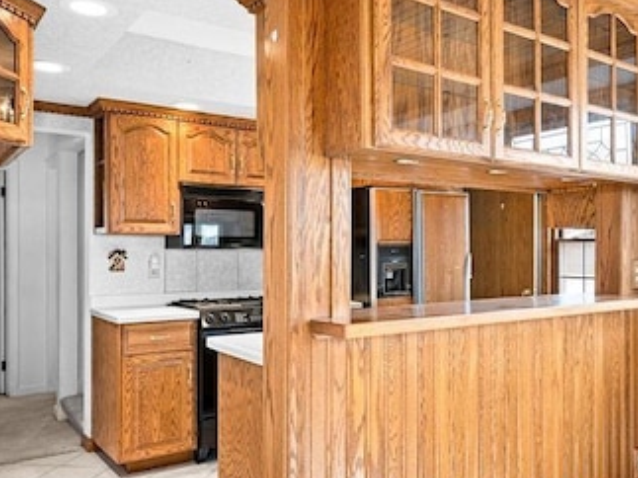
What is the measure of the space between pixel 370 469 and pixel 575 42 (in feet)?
5.67

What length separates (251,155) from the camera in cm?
475

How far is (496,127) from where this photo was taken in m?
2.06

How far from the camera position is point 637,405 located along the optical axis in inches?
116

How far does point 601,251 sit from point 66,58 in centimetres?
295

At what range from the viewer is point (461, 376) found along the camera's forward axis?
2.28m

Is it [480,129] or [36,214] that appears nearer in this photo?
[480,129]

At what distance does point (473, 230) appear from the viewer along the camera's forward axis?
6015mm

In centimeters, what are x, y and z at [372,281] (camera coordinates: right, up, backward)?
(45, -35, -510)

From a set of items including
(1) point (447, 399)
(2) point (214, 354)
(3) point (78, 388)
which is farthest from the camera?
(3) point (78, 388)

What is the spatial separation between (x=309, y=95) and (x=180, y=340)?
252 cm

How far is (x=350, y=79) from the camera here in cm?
185

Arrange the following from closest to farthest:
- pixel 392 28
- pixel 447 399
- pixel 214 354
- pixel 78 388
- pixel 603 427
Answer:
pixel 392 28
pixel 447 399
pixel 603 427
pixel 214 354
pixel 78 388

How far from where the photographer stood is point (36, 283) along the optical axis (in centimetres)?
633

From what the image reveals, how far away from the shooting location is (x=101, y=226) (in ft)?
14.1

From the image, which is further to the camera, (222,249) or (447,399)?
(222,249)

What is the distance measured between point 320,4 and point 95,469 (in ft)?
10.8

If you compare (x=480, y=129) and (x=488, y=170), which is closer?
(x=480, y=129)

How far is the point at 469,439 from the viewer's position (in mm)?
2290

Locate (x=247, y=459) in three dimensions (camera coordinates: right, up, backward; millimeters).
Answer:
(-271, -864, -2466)

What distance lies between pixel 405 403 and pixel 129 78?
2612 millimetres

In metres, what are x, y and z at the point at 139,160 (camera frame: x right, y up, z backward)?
(-1.18, 0.51, -4.35)

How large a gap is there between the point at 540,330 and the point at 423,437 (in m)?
0.74
